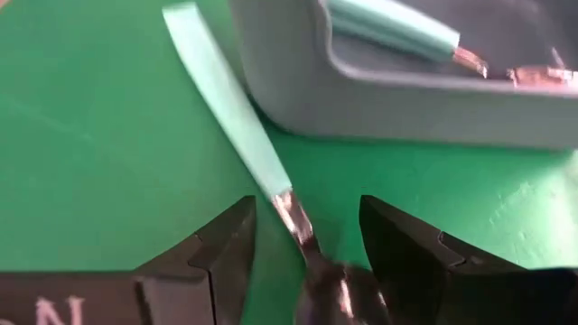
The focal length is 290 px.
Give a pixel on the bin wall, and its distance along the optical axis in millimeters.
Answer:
[406, 90], 91 millimeters

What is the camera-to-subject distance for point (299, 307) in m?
0.10

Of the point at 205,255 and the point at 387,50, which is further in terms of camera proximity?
the point at 387,50

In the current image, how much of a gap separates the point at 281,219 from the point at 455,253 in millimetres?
62

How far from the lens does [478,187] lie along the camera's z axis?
13.0 centimetres

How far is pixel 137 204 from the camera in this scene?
0.11m

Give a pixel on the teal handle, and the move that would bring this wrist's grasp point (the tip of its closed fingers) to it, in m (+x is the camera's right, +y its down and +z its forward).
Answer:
(227, 100), offset (-0.035, -0.043, 0.011)

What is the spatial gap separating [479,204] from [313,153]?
0.245ft

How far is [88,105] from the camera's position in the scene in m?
0.13

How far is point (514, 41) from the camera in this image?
0.576 ft

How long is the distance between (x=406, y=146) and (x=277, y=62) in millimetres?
78

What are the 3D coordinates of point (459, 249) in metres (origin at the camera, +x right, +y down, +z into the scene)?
(0.040, 0.021, 0.067)

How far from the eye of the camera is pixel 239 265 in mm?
79

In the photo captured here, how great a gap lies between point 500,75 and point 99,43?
0.692ft

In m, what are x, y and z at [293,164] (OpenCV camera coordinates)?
(0.003, 0.002, 0.125)

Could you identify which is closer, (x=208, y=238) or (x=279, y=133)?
(x=208, y=238)

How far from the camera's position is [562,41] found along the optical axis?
0.589 feet

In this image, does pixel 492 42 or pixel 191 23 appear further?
pixel 492 42

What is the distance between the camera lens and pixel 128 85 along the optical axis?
0.14m
